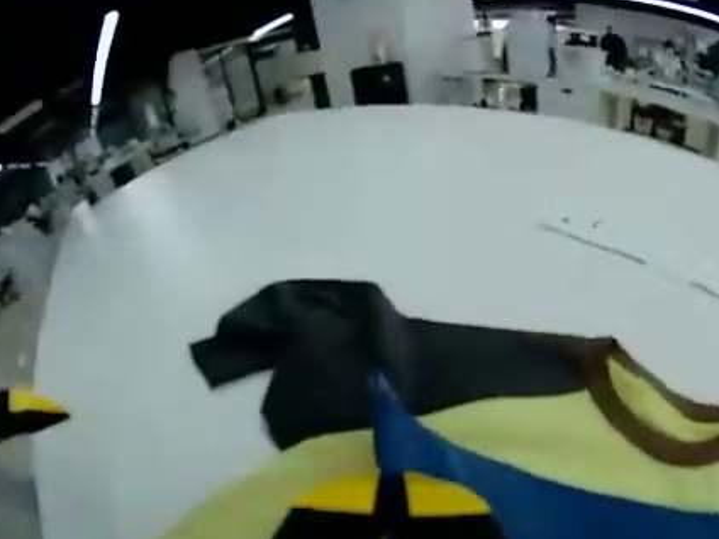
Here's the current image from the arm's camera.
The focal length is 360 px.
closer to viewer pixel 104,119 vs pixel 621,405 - pixel 621,405
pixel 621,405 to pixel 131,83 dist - 607.8 centimeters
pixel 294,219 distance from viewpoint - 48.1 centimeters
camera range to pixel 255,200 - 58.5 centimeters
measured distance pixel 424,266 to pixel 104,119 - 590.1 centimeters
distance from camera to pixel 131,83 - 405.0 centimeters
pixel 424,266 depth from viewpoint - 32.9 centimeters
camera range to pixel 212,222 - 54.8 centimeters
